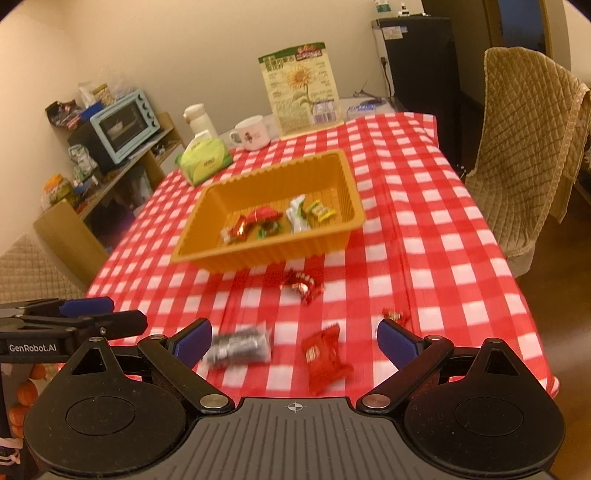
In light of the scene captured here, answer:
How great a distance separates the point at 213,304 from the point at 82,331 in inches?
9.90

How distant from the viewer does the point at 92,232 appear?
1.16m

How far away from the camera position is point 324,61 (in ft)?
2.06

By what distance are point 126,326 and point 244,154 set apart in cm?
67.8

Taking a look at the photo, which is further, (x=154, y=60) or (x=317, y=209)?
(x=154, y=60)

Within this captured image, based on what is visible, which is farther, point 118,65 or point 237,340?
point 118,65

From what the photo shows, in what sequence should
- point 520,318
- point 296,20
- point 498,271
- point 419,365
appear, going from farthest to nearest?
point 296,20, point 498,271, point 520,318, point 419,365

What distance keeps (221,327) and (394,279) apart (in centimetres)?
22.8

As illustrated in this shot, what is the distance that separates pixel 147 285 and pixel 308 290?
1.049 feet

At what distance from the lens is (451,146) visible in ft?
3.31

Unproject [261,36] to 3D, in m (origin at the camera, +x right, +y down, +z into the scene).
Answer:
(-0.166, -1.086, 1.046)

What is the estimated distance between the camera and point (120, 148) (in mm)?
1137

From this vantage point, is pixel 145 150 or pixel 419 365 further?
pixel 145 150

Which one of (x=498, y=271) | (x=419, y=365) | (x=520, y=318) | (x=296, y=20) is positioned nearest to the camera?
(x=419, y=365)

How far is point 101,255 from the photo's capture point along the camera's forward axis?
0.94m

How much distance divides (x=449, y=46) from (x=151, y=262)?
4.059 ft

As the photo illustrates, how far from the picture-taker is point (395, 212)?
0.39 m

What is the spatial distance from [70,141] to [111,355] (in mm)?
1591

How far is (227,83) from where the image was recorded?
48.90 inches

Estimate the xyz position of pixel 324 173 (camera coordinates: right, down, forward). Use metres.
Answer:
(0.053, -0.147, 0.479)

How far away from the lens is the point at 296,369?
281mm

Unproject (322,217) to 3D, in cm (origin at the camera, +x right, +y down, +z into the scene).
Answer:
(4.3, -6.0, 43.0)

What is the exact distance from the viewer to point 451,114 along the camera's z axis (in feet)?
2.98
